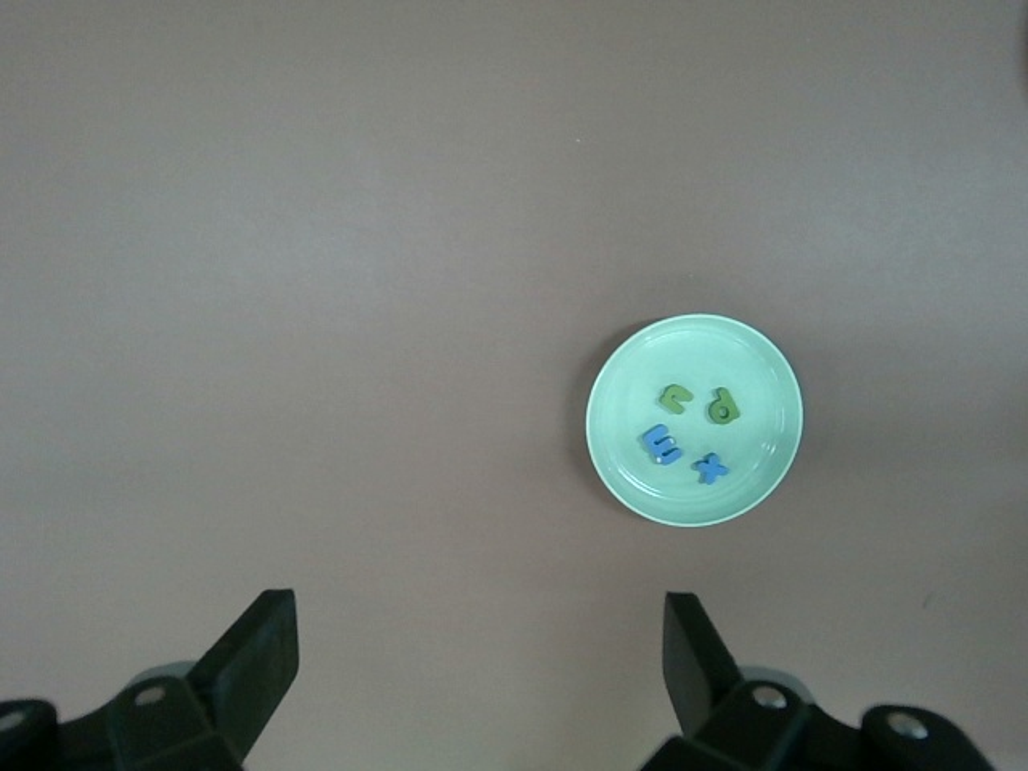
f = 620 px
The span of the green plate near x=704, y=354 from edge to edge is 7.8 inches.
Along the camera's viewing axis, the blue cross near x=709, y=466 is 23.3 inches out.
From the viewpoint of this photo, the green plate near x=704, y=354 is 22.9 inches away.
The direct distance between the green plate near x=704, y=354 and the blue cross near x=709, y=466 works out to 4.2 inches.
